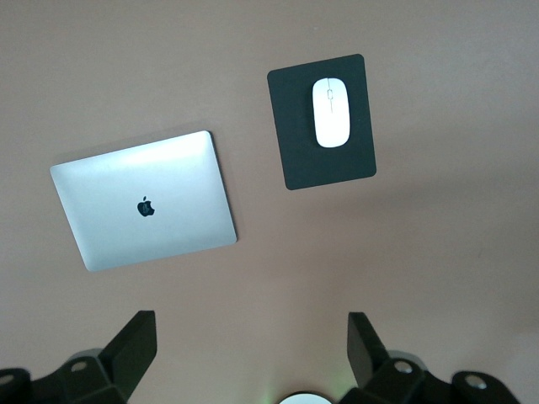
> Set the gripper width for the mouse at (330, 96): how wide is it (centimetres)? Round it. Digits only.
6
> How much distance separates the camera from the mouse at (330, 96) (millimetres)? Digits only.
536
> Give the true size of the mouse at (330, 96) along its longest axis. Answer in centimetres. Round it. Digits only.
11
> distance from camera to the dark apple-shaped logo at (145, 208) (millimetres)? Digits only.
603
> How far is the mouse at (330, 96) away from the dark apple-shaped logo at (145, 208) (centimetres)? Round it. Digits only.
38
